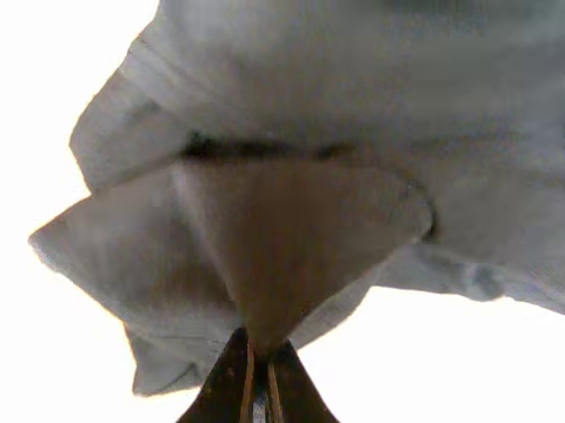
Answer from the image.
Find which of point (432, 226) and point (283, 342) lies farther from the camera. point (432, 226)
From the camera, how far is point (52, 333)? approx. 0.234 m
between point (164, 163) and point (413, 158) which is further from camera point (164, 163)
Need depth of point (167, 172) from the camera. approx. 0.179 m
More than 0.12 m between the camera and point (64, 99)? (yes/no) yes
